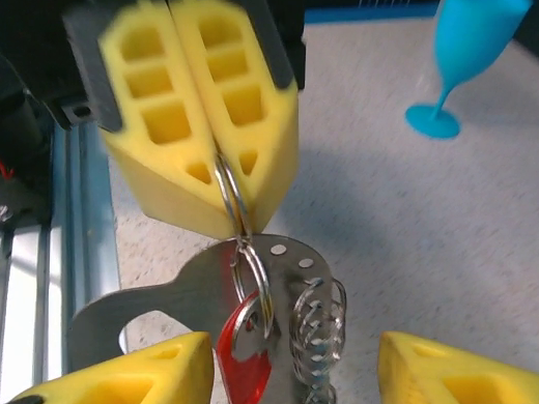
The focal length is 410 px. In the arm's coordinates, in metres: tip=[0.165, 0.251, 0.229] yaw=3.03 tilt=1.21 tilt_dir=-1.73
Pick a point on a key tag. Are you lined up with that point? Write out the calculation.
Key tag: pixel (243, 355)
Spot straight below the gripper: (281, 398)
Offset right in the image ≈ -0.011 m
Offset up in the image ≈ 0.004 m
Image right, in the arm's axes = (cos(yaw), sin(yaw)) = (cos(3.03), sin(3.03)) = (-0.994, 0.111)
Image up, in the arm's axes = (-sin(yaw), cos(yaw)) = (-0.111, -0.994)
Move = offset right × image right + offset up × image up = -0.011 × (-0.994, 0.111) + 0.004 × (-0.111, -0.994) = (0.010, -0.005) m
New position = tip + move = (0.165, 0.251) + (0.010, -0.005) = (0.175, 0.246) m
Length of the move = √(0.010² + (-0.005)²) = 0.011 m
Lined up (within 0.02 m)? 0.011 < 0.02, so yes
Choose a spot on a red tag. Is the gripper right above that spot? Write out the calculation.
Red tag: pixel (245, 378)
Spot straight below the gripper: (281, 398)
Offset right in the image ≈ -0.011 m
Offset up in the image ≈ 0.000 m
Image right, in the arm's axes = (cos(yaw), sin(yaw)) = (cos(3.03), sin(3.03)) = (-0.994, 0.111)
Image up, in the arm's axes = (-sin(yaw), cos(yaw)) = (-0.111, -0.994)
Move = offset right × image right + offset up × image up = -0.011 × (-0.994, 0.111) + 0.000 × (-0.111, -0.994) = (0.011, -0.001) m
New position = tip + move = (0.165, 0.251) + (0.011, -0.001) = (0.176, 0.250) m
Length of the move = √(0.011² + (-0.001)²) = 0.011 m
Lined up (within 0.02 m)? 0.011 < 0.02, so yes
